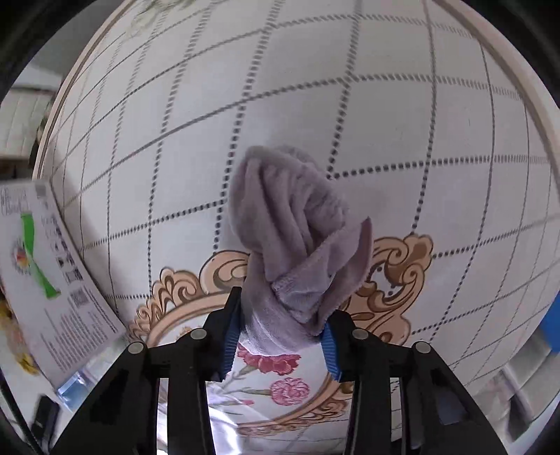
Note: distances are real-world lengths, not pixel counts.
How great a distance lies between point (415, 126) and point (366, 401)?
134 mm

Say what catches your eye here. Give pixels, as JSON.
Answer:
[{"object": "patterned table", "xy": [420, 104]}, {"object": "printed label", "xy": [46, 273]}, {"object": "crumpled lilac cloth", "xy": [294, 224]}]

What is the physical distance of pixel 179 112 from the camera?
123 mm

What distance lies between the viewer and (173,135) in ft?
0.416

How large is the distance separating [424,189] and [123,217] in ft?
0.722

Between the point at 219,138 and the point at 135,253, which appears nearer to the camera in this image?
the point at 219,138

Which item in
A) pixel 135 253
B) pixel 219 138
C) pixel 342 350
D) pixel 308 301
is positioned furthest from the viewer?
pixel 135 253

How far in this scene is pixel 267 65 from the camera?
0.345ft

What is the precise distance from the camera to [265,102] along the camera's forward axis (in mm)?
111

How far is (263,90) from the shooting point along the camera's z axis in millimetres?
110

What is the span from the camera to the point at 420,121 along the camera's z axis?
93mm

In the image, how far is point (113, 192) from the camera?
147 mm

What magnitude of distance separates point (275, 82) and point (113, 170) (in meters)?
0.152

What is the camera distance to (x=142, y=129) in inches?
5.16

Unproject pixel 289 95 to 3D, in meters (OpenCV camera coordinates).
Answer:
(0.007, -0.083, 0.107)

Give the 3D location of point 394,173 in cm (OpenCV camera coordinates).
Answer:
(6.5, -3.5, 10.4)

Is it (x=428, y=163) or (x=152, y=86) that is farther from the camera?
(x=152, y=86)

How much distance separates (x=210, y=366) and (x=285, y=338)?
0.128 ft
